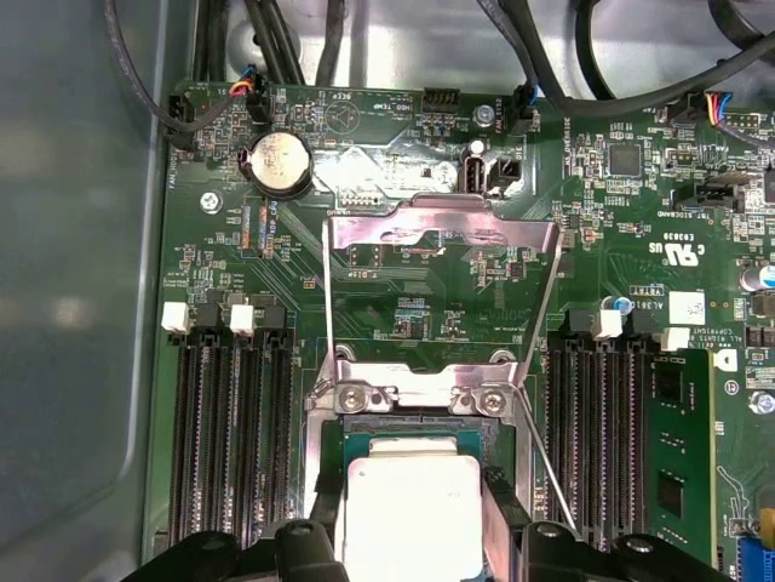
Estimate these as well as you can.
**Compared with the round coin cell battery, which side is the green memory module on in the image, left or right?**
Right.

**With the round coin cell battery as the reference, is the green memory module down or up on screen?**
Down.

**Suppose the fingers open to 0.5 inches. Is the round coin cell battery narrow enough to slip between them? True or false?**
False.

